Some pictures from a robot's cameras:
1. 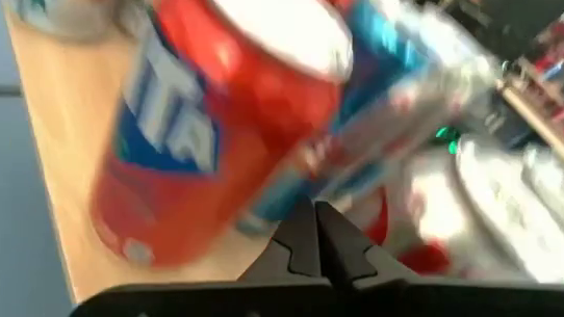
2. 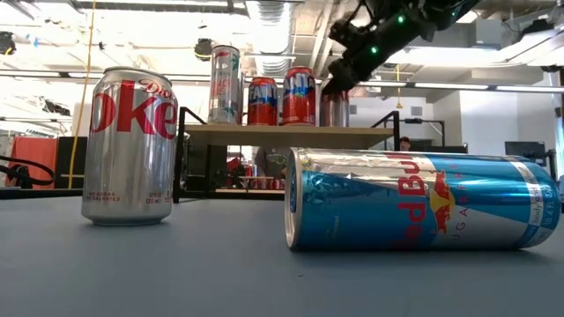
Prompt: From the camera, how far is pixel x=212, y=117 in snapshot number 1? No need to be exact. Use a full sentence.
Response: Seen from the camera, pixel x=212, y=117 in snapshot number 1 lies at a depth of 9 centimetres.

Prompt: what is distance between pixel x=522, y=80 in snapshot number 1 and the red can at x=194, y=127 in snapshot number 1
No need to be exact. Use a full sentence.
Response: In the real scene, pixel x=522, y=80 in snapshot number 1 and the red can at x=194, y=127 in snapshot number 1 are separated by 276 centimetres, point to point.

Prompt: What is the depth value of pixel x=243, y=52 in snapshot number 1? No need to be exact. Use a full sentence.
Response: The z-distance from the camera to pixel x=243, y=52 in snapshot number 1 is 9 centimetres.

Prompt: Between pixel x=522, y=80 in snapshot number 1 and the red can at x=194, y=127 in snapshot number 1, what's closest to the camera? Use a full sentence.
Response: In the depth comparison of pixel x=522, y=80 in snapshot number 1 and the red can at x=194, y=127 in snapshot number 1, the closer one is the red can at x=194, y=127 in snapshot number 1.

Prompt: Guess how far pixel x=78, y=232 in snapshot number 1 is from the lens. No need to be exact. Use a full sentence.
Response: Pixel x=78, y=232 in snapshot number 1 has a depth from the camera of 14 centimetres.

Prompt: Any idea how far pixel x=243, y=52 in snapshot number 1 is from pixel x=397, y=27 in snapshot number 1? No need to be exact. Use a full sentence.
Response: distance from pixel x=243, y=52 in snapshot number 1 to pixel x=397, y=27 in snapshot number 1 is roughly 6 centimetres

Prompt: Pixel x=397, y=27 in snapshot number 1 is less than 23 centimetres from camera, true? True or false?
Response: true

